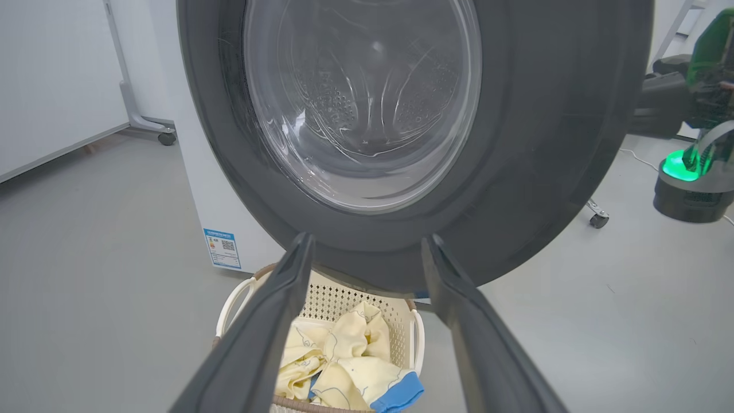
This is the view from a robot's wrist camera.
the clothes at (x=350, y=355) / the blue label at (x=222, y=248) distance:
35.5 centimeters
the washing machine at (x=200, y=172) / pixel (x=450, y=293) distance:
52.3 centimeters
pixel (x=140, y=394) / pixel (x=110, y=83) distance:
112.6 centimeters
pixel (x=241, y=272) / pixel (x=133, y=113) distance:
96.3 centimeters
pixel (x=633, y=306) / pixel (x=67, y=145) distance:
180.1 centimeters
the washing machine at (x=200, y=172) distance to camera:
49.1 centimeters
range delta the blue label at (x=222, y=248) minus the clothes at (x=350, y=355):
17.6 centimeters
